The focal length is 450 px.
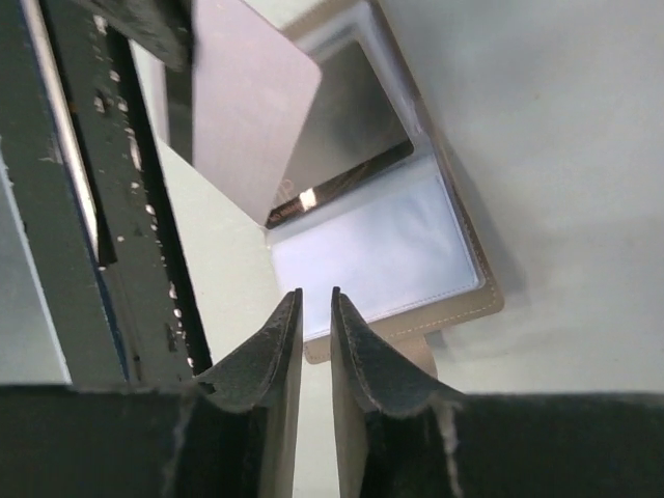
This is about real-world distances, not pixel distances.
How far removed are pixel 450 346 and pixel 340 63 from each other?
14.2 centimetres

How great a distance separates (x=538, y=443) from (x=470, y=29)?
0.194 meters

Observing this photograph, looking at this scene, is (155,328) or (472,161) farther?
(155,328)

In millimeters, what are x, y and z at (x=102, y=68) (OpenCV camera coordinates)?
(-137, -108, 262)

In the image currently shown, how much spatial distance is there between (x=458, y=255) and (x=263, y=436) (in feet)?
0.549

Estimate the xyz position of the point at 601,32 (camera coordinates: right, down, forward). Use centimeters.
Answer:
(10.3, -8.3, 17.3)

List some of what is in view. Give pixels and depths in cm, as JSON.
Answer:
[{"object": "dark card", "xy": [349, 130], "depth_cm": 19.7}, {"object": "pale credit card", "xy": [245, 114], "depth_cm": 11.9}, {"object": "grey case", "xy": [458, 311], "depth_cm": 21.3}]

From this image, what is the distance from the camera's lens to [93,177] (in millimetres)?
282

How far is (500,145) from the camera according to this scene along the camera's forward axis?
19.4cm

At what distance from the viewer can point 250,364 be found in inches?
3.35

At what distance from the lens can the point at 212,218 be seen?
0.846ft

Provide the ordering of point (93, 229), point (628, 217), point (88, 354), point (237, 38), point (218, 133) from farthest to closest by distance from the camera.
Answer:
1. point (88, 354)
2. point (93, 229)
3. point (628, 217)
4. point (218, 133)
5. point (237, 38)

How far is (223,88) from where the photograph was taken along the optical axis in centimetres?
11.7

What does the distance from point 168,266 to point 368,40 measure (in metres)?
0.174

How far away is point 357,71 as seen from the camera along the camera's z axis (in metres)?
0.189

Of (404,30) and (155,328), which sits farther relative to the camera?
(155,328)

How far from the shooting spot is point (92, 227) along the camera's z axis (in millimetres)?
290

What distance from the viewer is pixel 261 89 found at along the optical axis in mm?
108
